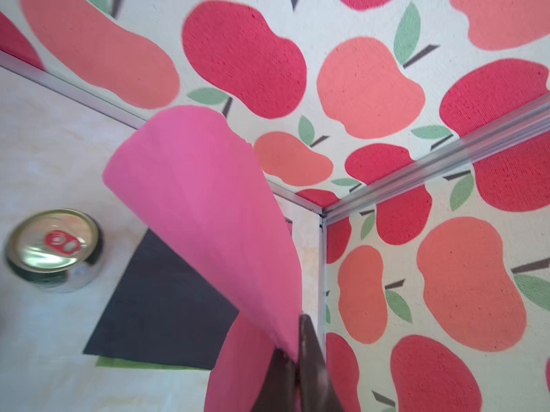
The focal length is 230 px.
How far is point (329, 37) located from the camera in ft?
0.96

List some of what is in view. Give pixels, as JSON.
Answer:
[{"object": "pink napkin", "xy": [205, 213]}]

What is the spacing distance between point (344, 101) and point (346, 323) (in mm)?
432

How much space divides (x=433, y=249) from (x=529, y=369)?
0.18m

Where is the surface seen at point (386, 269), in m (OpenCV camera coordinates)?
(0.233, 0.123, 0.466)

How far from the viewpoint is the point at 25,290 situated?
0.29 meters

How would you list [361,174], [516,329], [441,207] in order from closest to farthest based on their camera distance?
[516,329] < [441,207] < [361,174]

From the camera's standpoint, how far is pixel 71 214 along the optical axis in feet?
0.77

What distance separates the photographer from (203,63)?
1.128ft

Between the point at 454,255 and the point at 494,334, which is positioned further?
the point at 454,255

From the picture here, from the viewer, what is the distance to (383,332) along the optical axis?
16.96 inches

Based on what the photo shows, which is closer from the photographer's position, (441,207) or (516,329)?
(516,329)

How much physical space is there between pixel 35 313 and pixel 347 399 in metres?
0.50

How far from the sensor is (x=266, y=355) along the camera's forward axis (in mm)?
103

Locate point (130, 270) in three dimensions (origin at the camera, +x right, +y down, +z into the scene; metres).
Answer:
(-0.166, 0.069, 0.288)

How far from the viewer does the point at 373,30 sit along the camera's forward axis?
27.8 centimetres

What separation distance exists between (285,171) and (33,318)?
426 millimetres

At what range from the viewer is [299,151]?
474 mm
